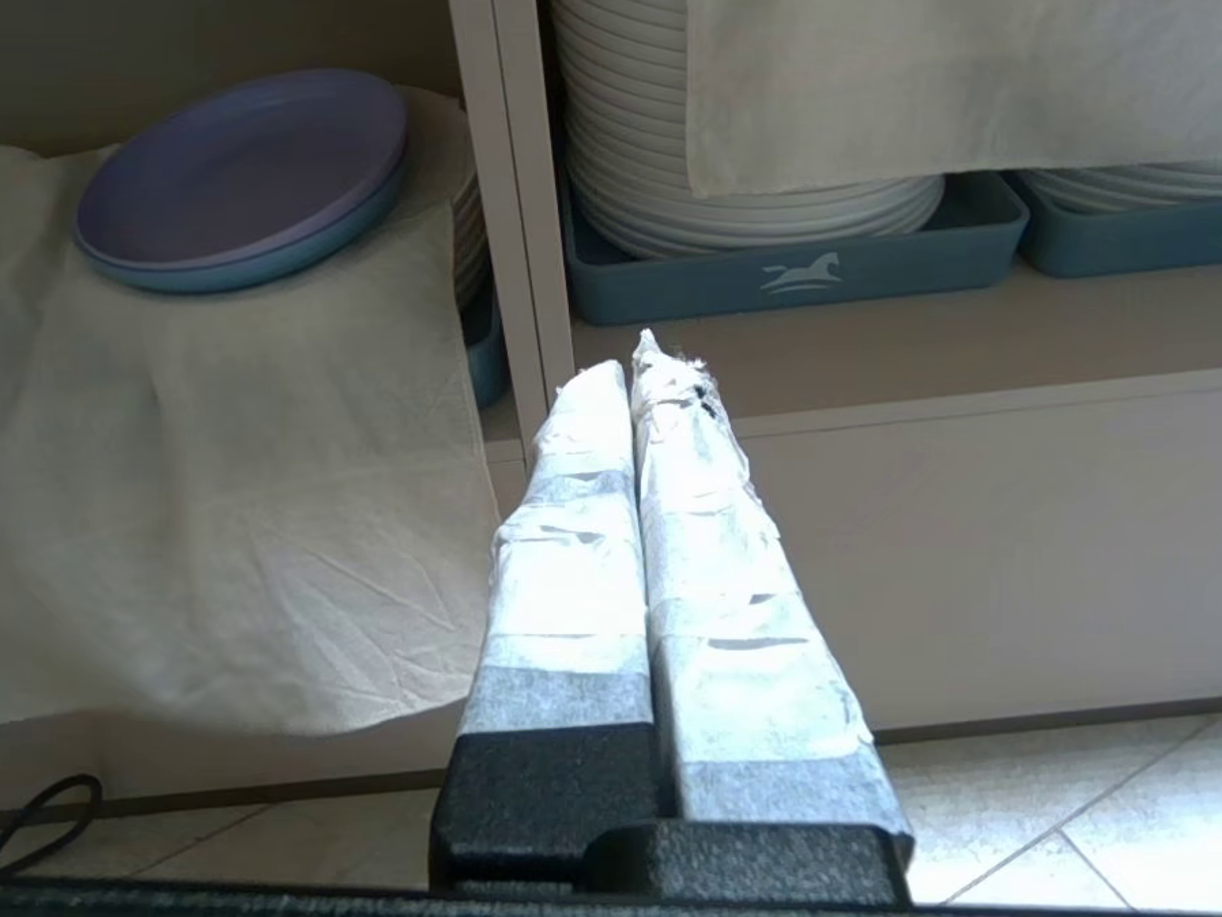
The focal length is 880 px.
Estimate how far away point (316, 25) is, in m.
0.62
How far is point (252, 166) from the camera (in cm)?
52.2
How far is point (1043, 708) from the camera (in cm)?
65.7
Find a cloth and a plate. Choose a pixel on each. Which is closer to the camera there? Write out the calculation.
Cloth: at (901, 55), depth ~ 41.5 cm
Plate: at (260, 166), depth ~ 51.9 cm
Comparison: 41.5 < 51.9
Closer: cloth
